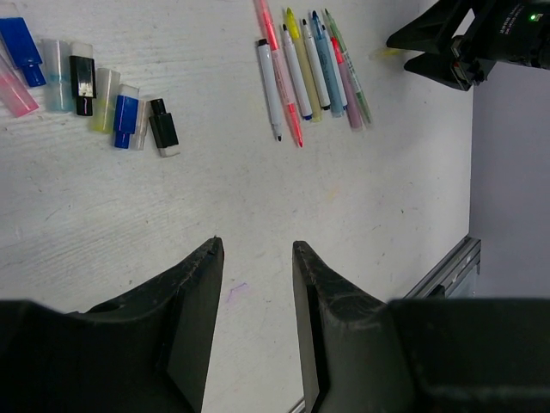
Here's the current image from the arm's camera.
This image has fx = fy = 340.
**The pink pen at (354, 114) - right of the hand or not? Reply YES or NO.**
YES

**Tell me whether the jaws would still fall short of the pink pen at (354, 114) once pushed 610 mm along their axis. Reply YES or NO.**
NO

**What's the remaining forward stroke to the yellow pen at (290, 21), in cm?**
24.0 cm

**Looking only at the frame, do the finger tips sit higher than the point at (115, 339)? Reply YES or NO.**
YES

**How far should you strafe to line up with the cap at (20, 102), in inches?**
5.1 in left

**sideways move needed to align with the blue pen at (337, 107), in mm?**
77 mm right

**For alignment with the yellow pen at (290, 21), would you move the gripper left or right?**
Right

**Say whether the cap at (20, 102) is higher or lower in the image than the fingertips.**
Higher

